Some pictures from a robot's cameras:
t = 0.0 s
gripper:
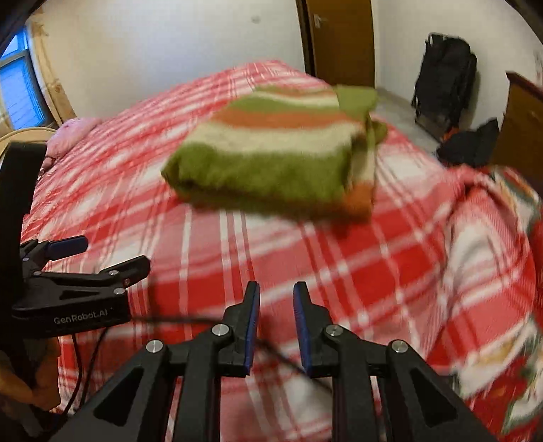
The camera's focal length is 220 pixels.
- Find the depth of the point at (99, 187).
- Close to 33.2 cm.
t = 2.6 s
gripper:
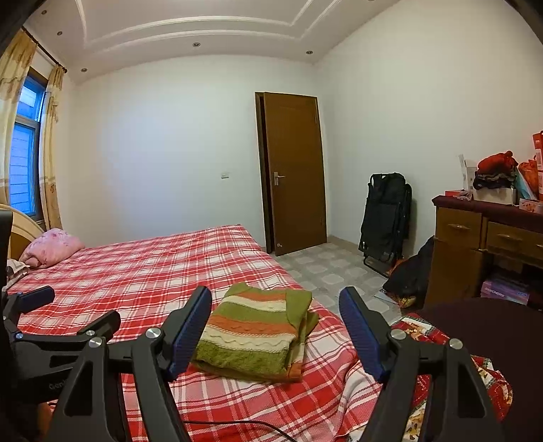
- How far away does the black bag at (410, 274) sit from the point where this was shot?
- It's roughly 130.7 cm from the lens.
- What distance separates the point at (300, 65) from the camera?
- The point at (300, 65) sits about 262.8 cm away.
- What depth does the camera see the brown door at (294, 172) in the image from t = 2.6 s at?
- 269.7 cm, roughly.
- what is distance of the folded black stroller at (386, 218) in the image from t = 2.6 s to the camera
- Estimated at 178.8 cm.
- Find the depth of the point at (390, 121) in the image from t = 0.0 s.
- 161.8 cm.
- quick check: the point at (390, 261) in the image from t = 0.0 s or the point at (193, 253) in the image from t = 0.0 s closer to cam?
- The point at (390, 261) in the image from t = 0.0 s, it seems.
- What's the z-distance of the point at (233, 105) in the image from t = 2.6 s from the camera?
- 241.1 cm from the camera.
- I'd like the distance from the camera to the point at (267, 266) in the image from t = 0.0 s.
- 16.5 cm, roughly.
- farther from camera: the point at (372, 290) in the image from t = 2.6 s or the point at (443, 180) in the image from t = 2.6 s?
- Farther: the point at (372, 290) in the image from t = 2.6 s
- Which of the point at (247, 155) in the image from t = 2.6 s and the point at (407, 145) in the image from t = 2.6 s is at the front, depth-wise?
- The point at (407, 145) in the image from t = 2.6 s.
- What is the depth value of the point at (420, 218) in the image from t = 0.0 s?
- The point at (420, 218) in the image from t = 0.0 s sits about 16.6 cm away.
